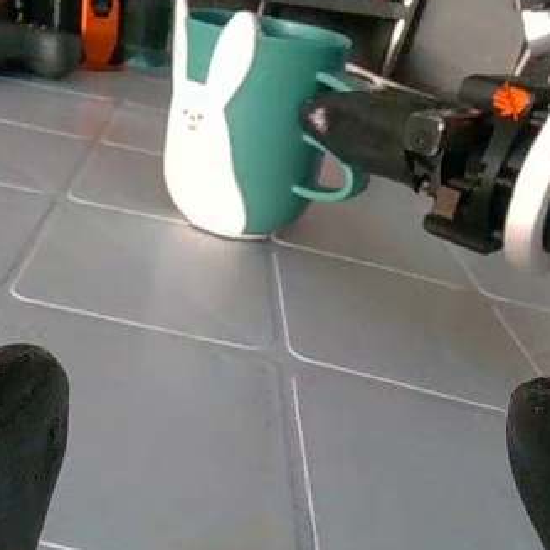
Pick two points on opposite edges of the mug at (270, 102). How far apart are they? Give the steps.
True size ≈ 9.8 cm
Endpoints: (260, 235), (277, 19)
Apparent size = sqrt((277 - 260)^2 + (235 - 19)^2) = 217 px
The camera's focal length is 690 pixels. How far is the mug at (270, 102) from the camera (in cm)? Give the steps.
Distance = focal length * true size / apparent size = 690 * 9.8 / 217 = 31.2 cm
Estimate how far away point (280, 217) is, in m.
0.324
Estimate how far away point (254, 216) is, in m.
0.321
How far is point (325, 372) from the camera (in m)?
0.243
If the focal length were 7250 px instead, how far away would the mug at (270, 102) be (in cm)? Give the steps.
Distance = focal length * true size / apparent size = 7250 * 9.8 / 217 = 327.4 cm
